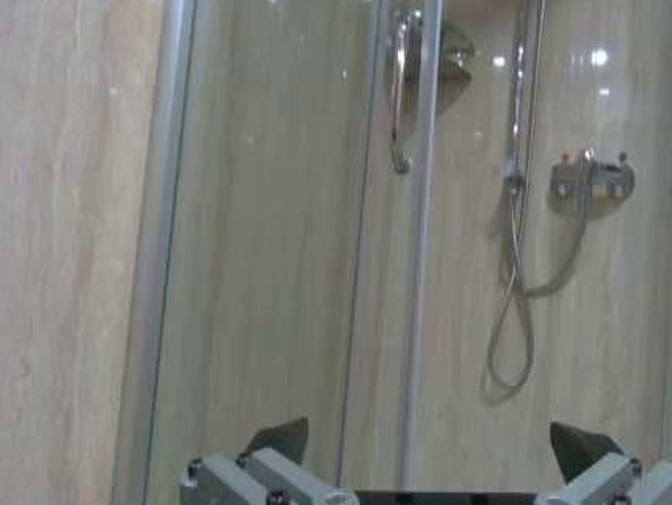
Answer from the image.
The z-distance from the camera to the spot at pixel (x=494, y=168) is 134 centimeters.
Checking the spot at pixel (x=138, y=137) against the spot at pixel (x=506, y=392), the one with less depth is the spot at pixel (x=138, y=137).
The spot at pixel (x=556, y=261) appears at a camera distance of 123 centimeters.
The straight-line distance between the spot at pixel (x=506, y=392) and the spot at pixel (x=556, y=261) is 28 centimeters.
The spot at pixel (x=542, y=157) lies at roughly 128 centimeters from the camera.
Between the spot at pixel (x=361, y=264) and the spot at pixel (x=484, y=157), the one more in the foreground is the spot at pixel (x=361, y=264).
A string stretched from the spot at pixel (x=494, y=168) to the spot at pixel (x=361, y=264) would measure 82 centimeters.
